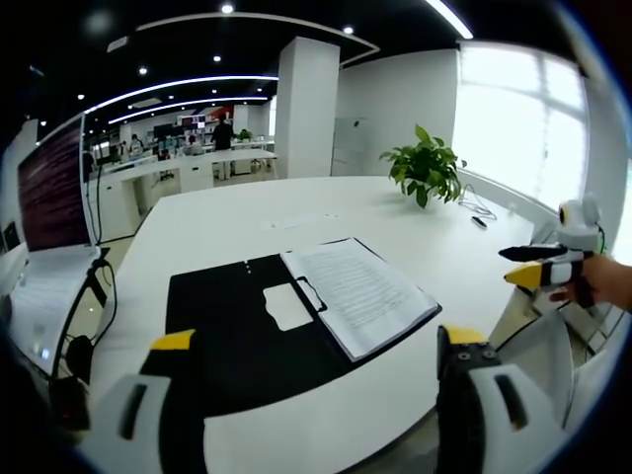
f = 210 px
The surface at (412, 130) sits 93.1 inches from the camera.
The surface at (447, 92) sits 68.1 inches from the camera.
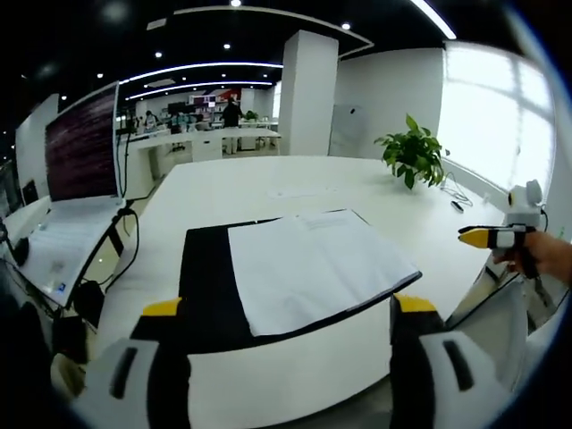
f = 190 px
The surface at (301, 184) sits 29.6 inches from the camera.
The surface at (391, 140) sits 33.8 inches from the camera.
